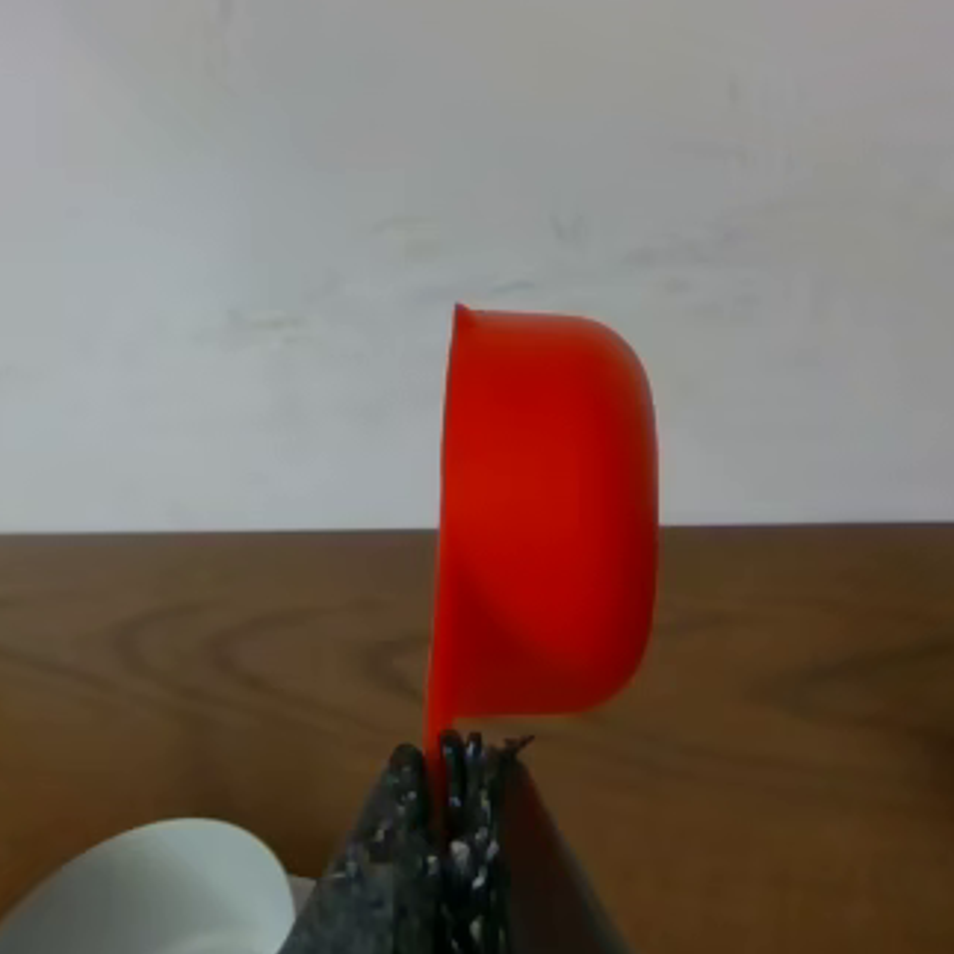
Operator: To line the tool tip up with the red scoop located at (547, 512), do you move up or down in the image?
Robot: Needs to go up.
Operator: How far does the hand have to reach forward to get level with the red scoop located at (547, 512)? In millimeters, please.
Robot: 19 millimeters along the approach axis.
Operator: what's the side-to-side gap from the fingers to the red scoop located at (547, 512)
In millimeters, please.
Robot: About 12 millimeters to the right.
